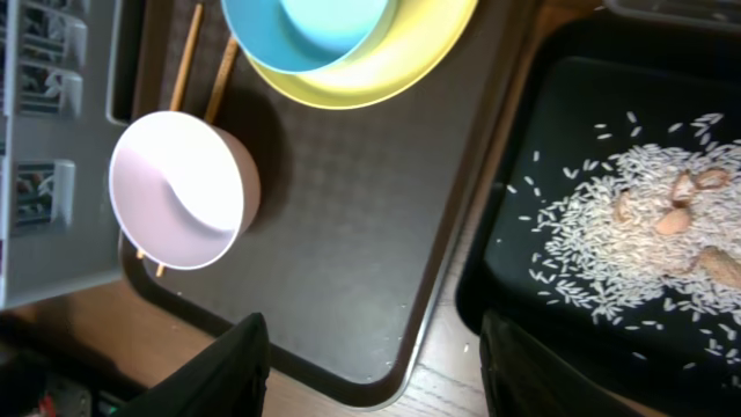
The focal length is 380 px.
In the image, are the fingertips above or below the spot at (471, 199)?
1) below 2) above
1
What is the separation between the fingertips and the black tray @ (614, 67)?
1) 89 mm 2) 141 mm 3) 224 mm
3
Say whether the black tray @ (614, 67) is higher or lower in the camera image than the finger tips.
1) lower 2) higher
2
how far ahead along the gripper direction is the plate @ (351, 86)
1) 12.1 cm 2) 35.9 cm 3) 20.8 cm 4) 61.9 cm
3
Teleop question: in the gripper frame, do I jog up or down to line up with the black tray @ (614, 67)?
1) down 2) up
2
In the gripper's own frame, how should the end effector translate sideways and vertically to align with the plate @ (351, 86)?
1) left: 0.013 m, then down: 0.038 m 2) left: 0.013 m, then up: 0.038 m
2
